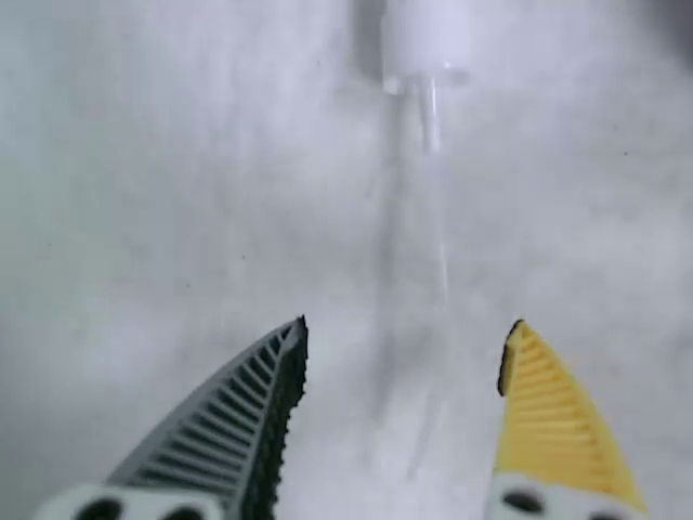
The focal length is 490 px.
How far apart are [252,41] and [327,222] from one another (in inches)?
2.04

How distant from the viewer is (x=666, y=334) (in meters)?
0.138

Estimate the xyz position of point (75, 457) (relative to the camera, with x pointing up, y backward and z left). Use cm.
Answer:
(-5.9, -14.8, 8.2)

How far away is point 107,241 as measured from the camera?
0.455 ft

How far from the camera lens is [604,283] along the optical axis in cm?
13.7

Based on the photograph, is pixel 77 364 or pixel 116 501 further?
pixel 77 364

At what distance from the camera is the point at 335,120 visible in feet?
0.436

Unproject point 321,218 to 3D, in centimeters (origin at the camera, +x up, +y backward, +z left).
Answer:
(1.2, -13.6, 0.7)

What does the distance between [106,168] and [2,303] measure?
0.051m

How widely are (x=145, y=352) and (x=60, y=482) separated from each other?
0.165 feet

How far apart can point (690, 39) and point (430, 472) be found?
139 millimetres

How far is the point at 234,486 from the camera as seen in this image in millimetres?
78

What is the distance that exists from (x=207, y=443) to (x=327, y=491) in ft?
0.240

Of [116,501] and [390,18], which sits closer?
[116,501]

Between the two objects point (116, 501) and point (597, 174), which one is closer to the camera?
point (116, 501)

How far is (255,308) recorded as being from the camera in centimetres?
14.0

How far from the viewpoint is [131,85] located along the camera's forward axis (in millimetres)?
133

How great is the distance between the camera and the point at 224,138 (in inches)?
5.28

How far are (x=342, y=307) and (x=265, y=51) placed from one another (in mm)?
73

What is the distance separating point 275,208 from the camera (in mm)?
136

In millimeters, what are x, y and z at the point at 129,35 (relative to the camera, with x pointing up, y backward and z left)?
(61, -131, 58)
